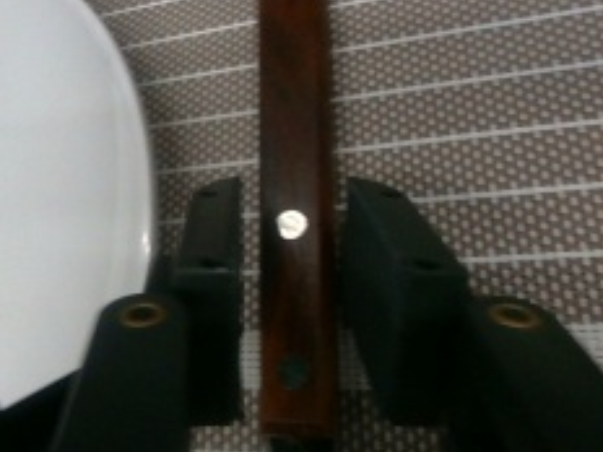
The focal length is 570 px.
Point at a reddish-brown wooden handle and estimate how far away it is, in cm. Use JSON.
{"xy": [295, 32], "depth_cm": 11.1}
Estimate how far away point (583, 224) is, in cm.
10.2
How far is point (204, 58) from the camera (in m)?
0.143
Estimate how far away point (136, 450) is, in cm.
5.1
